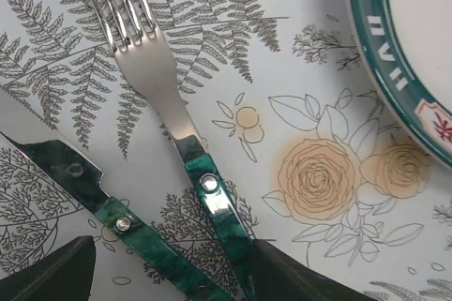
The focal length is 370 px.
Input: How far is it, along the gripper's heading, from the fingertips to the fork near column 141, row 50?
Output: About 3.1 inches
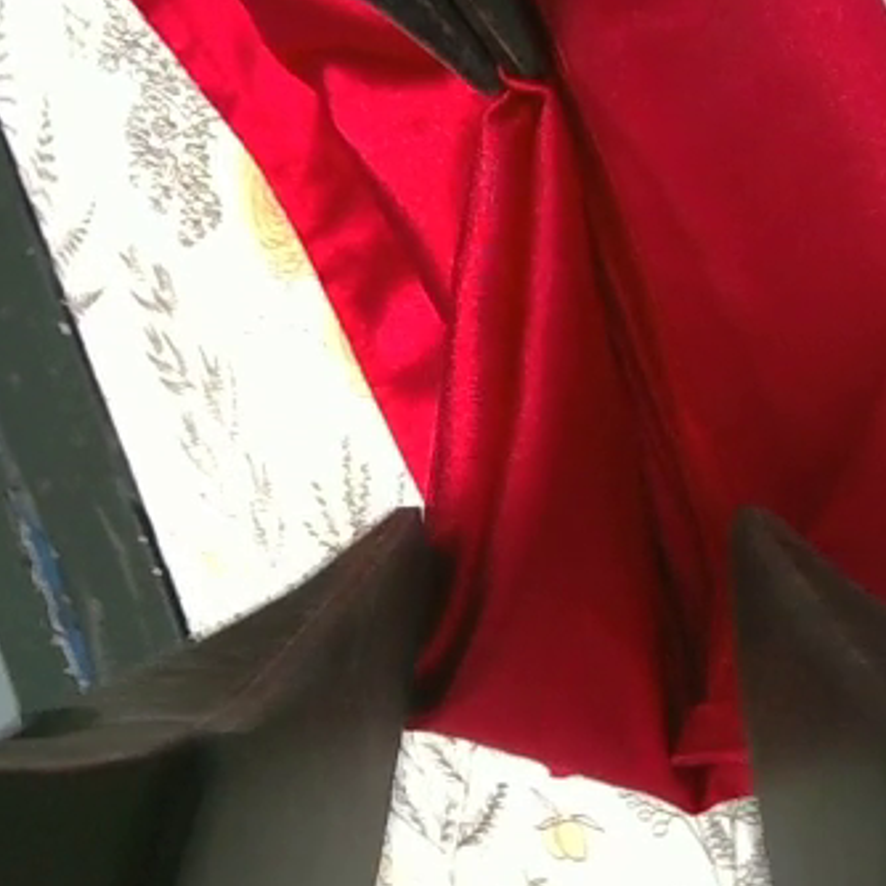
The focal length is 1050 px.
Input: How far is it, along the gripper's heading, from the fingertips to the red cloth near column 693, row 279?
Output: About 1.9 inches
